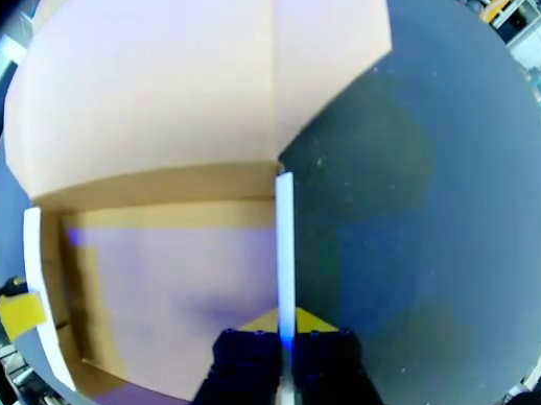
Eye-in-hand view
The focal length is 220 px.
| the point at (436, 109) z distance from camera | 5 in. |
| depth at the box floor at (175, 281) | 4 in. |
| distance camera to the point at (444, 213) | 4 in. |
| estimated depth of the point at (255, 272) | 4 in. |
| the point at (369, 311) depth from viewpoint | 4 in. |
